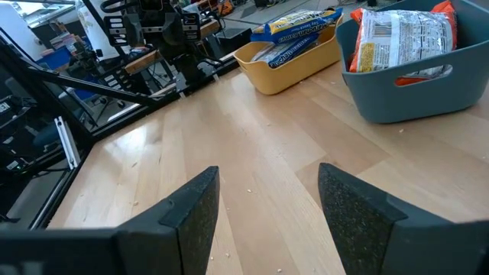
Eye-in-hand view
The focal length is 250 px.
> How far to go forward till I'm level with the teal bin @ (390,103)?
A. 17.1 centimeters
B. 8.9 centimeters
A. 17.1 centimeters
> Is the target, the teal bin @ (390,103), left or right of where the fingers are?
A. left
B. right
B. right
